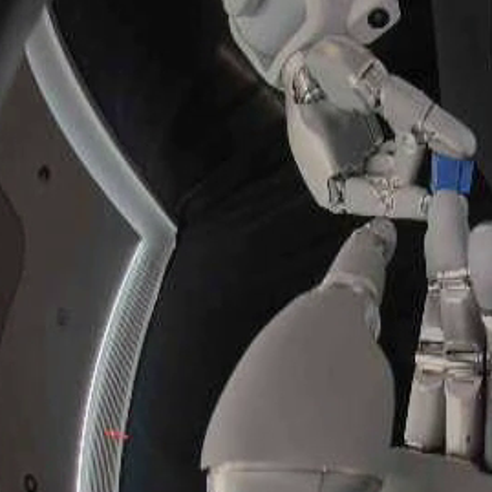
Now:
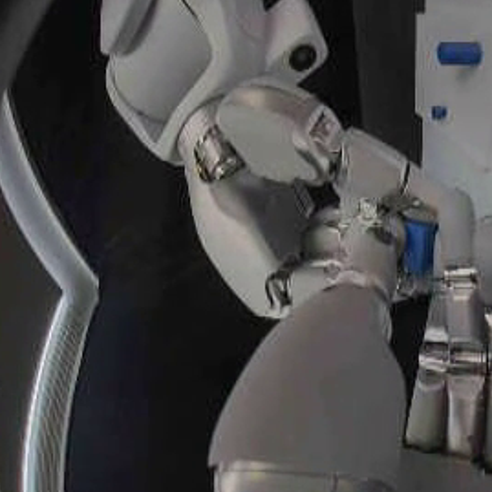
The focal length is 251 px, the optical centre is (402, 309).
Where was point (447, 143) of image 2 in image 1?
out of view
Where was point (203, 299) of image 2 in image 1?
[280, 241]
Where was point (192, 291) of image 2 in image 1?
[269, 235]
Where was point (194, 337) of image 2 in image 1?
[270, 276]
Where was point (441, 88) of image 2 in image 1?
out of view
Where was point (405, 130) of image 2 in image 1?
[486, 77]
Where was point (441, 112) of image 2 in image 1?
out of view
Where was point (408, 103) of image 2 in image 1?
[490, 49]
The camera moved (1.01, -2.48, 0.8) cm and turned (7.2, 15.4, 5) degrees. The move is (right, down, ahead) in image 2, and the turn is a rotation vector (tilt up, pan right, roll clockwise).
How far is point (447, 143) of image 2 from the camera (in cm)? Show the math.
In image 1: out of view, so can't triangulate
Estimated depth ≈ 24.8 cm
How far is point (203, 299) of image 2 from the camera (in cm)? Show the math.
In image 1: (280, 241)
Lens distortion: too large to triangulate
Estimated depth ≈ 78.0 cm
